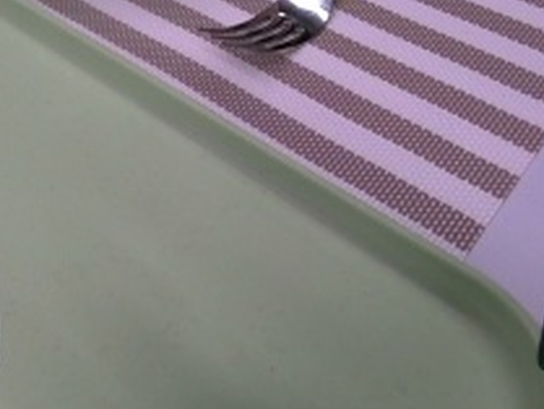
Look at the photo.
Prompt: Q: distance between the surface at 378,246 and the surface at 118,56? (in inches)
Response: 4.3 inches

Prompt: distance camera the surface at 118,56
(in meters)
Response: 0.194 meters

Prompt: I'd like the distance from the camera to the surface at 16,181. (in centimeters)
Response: 17.8 centimeters

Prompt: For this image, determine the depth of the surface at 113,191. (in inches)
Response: 6.9 inches

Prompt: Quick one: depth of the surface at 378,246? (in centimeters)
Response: 16.2 centimeters

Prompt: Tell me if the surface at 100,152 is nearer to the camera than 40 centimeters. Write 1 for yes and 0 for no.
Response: 1

